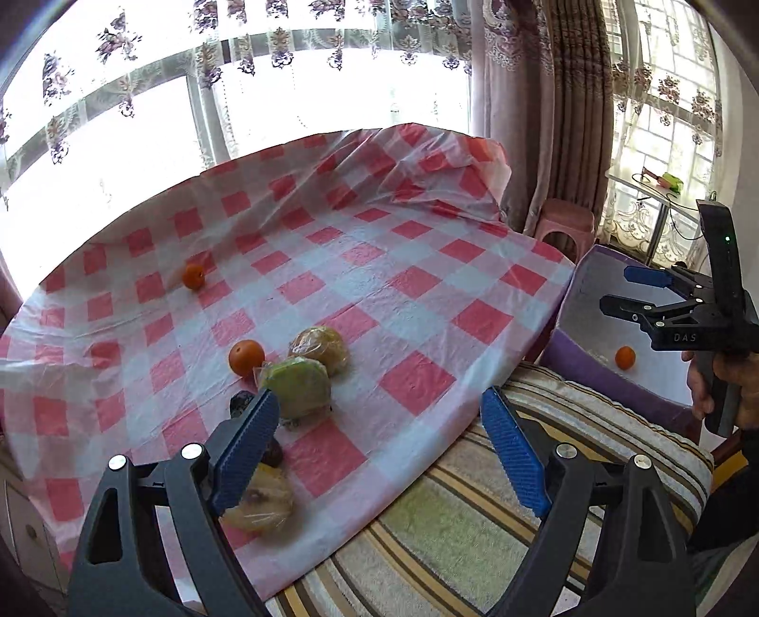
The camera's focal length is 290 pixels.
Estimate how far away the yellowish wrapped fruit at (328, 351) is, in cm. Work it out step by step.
Real span: about 5.9 cm
Edges: (297, 336), (349, 361)
Span in pixels = sqrt((349 - 297)^2 + (361 - 336)^2) = 58 px
Distance from the camera = focal length * real span / span in pixels = 290 * 5.9 / 58 = 29.5 cm
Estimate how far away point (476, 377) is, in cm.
26.8
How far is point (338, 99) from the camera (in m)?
0.66
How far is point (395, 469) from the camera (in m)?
0.21
